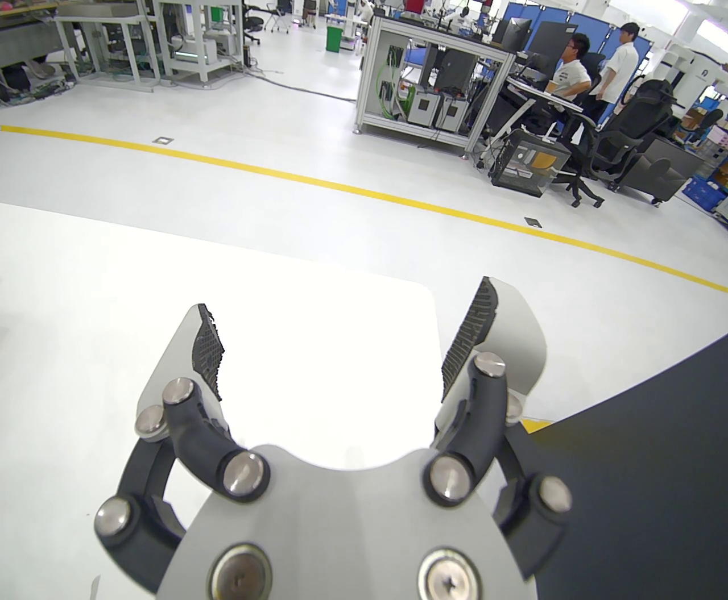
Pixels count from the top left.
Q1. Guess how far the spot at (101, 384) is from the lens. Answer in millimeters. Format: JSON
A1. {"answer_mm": 282}

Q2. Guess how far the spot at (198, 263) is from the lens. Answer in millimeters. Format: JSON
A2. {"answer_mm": 410}

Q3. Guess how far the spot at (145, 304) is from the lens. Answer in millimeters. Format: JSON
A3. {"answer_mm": 354}

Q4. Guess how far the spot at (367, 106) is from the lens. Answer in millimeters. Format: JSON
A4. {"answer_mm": 2489}

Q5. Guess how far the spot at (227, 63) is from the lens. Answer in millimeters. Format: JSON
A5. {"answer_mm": 3129}

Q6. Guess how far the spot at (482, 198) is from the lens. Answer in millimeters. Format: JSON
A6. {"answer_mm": 2150}

